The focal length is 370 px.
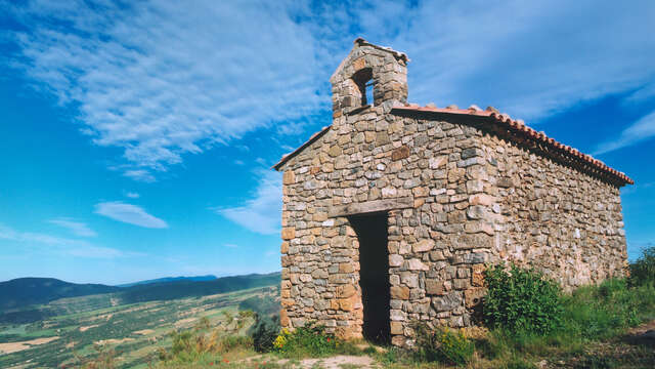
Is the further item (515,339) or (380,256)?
(380,256)

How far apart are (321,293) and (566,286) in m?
5.22

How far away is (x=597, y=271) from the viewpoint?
368 inches

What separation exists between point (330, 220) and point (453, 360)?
3861 mm

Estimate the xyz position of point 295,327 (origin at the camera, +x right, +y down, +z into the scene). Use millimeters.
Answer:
(-737, 3266, 8531)

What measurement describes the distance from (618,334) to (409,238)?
337 centimetres

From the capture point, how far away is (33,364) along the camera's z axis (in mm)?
22969

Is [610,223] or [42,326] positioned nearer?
[610,223]

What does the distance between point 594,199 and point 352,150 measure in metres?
6.76

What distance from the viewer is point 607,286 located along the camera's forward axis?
27.9 feet

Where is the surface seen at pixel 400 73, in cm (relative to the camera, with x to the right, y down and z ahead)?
(162, -246, 826)

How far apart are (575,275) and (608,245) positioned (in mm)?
2780

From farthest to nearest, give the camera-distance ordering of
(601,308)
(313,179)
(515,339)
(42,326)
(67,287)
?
(67,287), (42,326), (313,179), (601,308), (515,339)

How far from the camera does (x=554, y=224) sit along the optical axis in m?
7.97

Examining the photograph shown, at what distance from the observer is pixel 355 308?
316 inches

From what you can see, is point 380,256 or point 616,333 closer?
point 616,333

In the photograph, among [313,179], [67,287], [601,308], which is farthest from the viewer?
[67,287]

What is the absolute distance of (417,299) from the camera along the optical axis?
22.5 feet

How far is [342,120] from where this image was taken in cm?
880

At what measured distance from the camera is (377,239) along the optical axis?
33.7 feet

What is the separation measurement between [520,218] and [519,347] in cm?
263

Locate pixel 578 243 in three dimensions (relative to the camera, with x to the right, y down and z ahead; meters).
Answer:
(5.92, 1.39, 8.78)

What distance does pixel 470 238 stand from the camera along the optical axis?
635 centimetres
